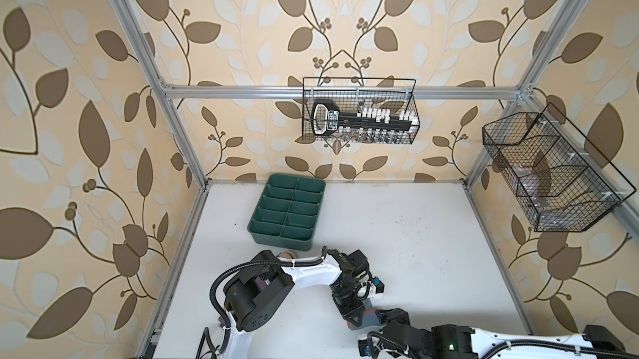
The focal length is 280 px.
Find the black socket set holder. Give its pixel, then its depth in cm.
(366, 124), 84.7 cm
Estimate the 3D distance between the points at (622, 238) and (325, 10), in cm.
91.4
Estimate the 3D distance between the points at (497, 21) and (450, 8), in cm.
14.8
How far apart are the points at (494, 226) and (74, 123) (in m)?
1.351
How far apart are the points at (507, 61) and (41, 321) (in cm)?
135.6
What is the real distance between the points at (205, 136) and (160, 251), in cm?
45.5
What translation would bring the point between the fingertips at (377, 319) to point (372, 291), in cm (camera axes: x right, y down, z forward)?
-1.2, -7.6, 0.7
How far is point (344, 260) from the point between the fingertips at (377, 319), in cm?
22.4
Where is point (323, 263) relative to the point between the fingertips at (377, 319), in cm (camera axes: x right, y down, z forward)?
-15.4, -18.8, -16.1
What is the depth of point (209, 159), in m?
1.179
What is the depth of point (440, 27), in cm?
79.9
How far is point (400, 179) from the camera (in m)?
1.255
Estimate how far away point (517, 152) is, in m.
0.891
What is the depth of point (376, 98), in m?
0.932
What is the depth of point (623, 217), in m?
0.602
